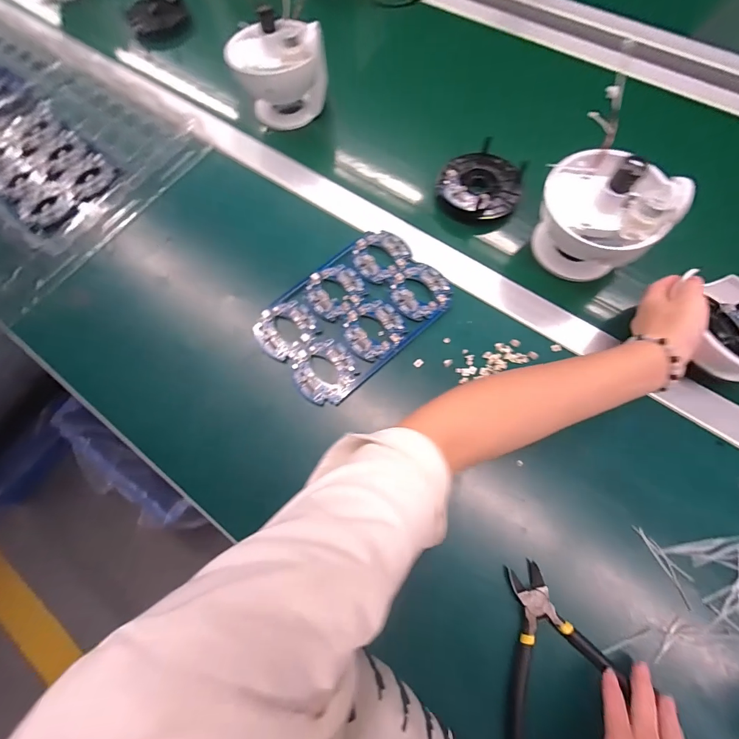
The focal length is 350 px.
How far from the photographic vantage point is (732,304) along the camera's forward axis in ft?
1.178

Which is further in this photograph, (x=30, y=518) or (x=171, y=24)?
(x=30, y=518)

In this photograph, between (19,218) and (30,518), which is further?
(30,518)

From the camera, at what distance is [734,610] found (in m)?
0.291

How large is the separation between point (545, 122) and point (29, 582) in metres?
1.796

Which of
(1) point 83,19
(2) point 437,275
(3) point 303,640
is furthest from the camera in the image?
(1) point 83,19

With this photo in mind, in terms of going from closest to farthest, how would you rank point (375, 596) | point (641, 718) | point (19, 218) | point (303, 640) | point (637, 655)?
point (303, 640) → point (375, 596) → point (641, 718) → point (637, 655) → point (19, 218)

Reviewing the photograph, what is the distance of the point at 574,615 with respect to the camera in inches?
11.45

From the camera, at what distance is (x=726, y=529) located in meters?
0.308

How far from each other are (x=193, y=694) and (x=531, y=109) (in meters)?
0.821

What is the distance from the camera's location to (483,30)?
0.598 meters

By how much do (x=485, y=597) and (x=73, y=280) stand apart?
574 mm

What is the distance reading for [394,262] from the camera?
406 mm

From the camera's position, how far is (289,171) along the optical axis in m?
0.483

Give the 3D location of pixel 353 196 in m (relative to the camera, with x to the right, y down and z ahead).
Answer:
(-0.021, -0.226, 0.462)

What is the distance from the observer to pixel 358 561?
157 mm

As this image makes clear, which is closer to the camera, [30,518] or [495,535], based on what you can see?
[495,535]

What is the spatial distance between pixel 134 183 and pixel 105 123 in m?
0.148

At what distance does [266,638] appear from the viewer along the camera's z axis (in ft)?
0.397

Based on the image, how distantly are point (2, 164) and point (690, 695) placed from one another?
3.147 ft

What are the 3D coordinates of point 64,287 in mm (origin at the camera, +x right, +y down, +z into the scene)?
(-374, -100, 433)

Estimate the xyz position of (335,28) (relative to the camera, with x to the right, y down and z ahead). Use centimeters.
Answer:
(-6.7, -66.1, 68.5)

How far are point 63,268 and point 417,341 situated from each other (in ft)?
1.434
